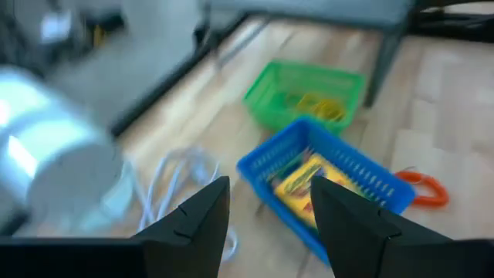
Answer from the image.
Question: If someone wants the gripper to back off from the white cylinder at (x=46, y=147), which way, right or left, should they move it in the camera's view?
Answer: Right

Question: Which side of the white cylinder at (x=46, y=147) do I nudge, right or left, so it ends up closer to the middle of the image?
Answer: Left

